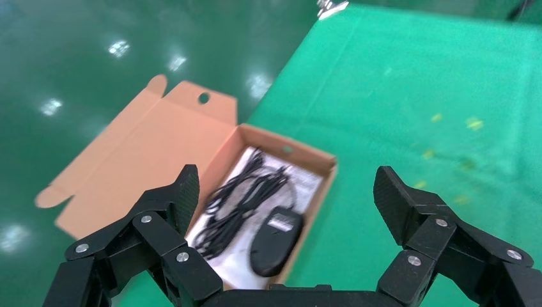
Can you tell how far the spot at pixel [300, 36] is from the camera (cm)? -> Looks like 60.7cm.
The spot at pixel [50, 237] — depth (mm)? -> I'd say 444mm.
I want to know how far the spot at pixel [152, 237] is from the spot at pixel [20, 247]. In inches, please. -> Around 20.2in.
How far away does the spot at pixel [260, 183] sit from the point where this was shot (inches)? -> It's roughly 17.5in from the lens.
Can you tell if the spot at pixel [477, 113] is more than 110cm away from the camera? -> no
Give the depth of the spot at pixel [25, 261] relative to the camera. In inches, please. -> I'd say 16.9in.
